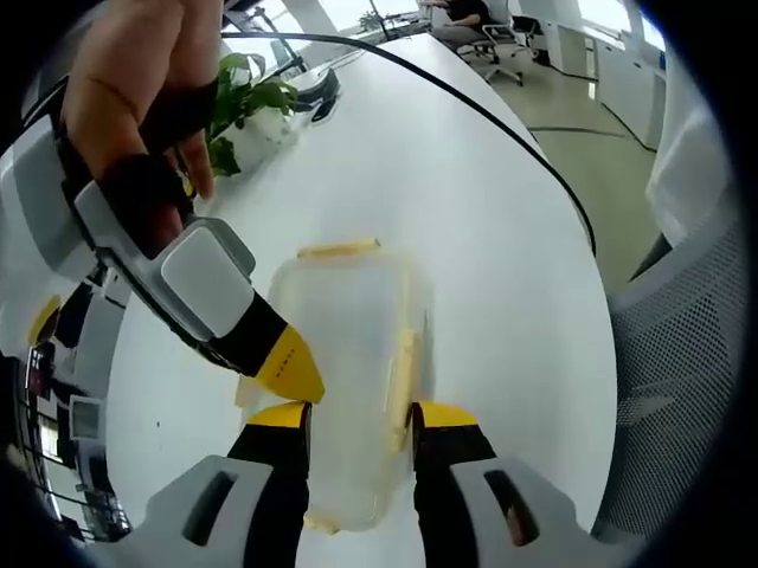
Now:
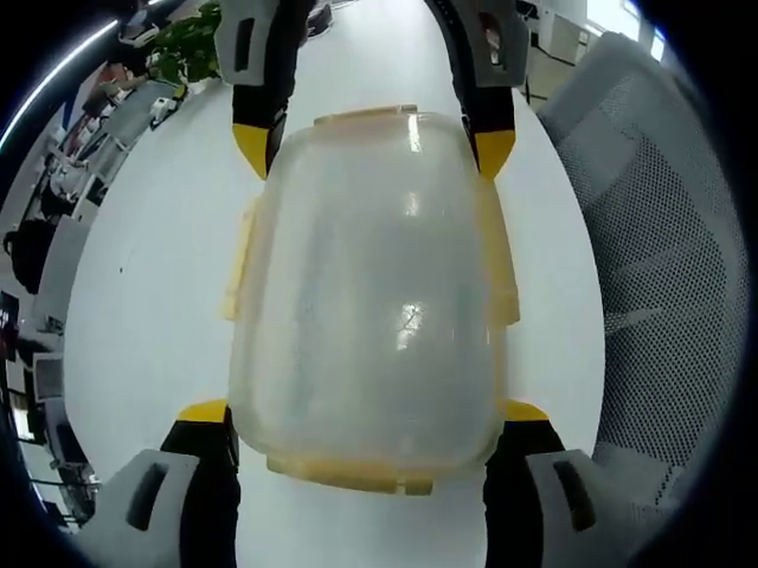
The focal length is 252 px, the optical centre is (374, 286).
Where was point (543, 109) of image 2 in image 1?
[620, 303]
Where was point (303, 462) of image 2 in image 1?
moved
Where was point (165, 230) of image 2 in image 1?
[193, 415]
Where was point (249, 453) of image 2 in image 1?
out of view
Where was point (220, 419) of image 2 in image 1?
on the gripper
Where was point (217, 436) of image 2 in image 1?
on the gripper
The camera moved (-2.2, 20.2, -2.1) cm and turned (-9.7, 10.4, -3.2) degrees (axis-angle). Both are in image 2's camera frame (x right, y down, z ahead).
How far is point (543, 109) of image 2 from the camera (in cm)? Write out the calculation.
In image 1: (620, 303)
Lens distortion: too large to triangulate
Depth ≈ 18.2 cm
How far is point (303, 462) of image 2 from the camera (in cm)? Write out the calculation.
In image 1: it moved, so can't triangulate
Depth ≈ 8.2 cm
